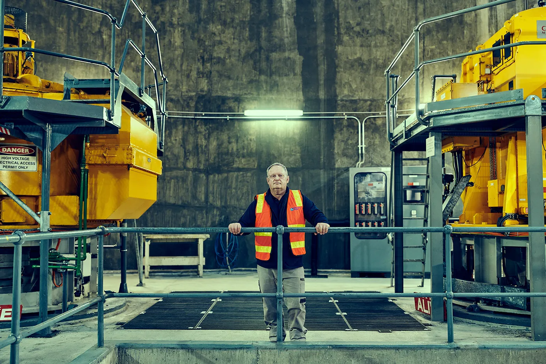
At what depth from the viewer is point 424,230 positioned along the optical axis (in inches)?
163

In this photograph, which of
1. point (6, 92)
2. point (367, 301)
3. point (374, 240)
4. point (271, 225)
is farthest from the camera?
point (374, 240)

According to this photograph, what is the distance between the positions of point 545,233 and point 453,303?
72.2 inches

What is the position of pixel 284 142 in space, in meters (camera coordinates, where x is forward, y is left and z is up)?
(11.05, -0.31, 1.04)

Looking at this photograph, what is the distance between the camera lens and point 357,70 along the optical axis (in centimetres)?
1119

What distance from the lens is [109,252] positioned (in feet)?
35.0

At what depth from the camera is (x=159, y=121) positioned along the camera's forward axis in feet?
37.8

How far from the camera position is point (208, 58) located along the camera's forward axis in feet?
36.8

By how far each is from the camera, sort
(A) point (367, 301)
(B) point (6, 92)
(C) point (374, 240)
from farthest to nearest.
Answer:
(C) point (374, 240), (A) point (367, 301), (B) point (6, 92)

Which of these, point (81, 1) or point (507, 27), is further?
point (81, 1)

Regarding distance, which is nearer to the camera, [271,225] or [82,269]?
[271,225]

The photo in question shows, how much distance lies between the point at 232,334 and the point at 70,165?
128 inches

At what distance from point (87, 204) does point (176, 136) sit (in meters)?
5.58

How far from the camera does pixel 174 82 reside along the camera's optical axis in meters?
11.2

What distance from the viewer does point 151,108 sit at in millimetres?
7359

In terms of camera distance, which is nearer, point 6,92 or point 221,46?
point 6,92

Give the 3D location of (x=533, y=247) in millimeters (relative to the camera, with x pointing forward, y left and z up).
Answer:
(4805, -2951, -739)

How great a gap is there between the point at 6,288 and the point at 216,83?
23.6 ft

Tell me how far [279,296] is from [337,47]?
345 inches

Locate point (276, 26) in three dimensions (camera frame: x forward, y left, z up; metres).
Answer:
(11.20, -0.09, 4.10)

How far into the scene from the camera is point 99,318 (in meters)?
4.02

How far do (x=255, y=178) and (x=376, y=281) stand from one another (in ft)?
13.0

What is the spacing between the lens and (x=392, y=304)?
269 inches
